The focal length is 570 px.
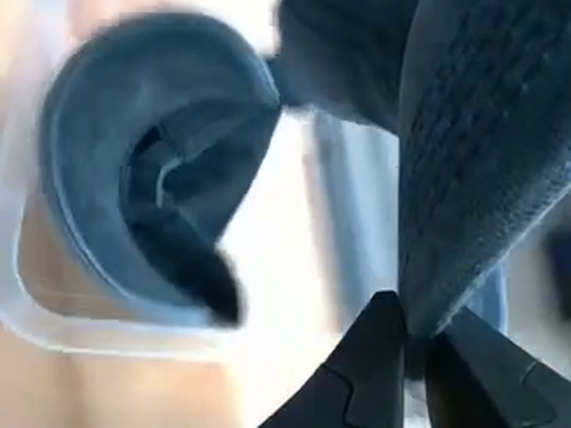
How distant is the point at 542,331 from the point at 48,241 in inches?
103.68

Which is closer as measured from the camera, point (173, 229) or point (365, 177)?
point (173, 229)

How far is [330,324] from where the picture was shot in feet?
1.612

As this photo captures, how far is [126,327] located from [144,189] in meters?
0.100

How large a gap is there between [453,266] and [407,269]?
0.034ft

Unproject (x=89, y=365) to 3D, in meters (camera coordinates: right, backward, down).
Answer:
(-0.116, -0.360, 0.092)

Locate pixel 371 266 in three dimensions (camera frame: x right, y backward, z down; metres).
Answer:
(0.080, -0.522, 0.049)

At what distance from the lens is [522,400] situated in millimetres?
62

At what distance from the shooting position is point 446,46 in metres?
0.089

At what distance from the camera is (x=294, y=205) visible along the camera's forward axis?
49.0cm

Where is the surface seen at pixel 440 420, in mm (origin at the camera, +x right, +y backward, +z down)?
(24, -86, 32)

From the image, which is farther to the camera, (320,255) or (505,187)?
(320,255)

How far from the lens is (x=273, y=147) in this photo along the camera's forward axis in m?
0.487

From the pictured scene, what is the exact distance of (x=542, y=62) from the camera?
77mm

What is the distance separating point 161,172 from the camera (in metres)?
0.337

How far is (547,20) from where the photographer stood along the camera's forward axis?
0.076 m

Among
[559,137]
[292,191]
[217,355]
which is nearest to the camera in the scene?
[559,137]

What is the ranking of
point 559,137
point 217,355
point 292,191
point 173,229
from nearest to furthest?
1. point 559,137
2. point 173,229
3. point 217,355
4. point 292,191

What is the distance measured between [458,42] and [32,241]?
321 millimetres

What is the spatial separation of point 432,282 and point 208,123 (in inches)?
10.38

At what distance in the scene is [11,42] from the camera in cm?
36.8

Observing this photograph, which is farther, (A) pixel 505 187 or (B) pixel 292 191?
(B) pixel 292 191

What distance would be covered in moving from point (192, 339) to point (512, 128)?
0.355m
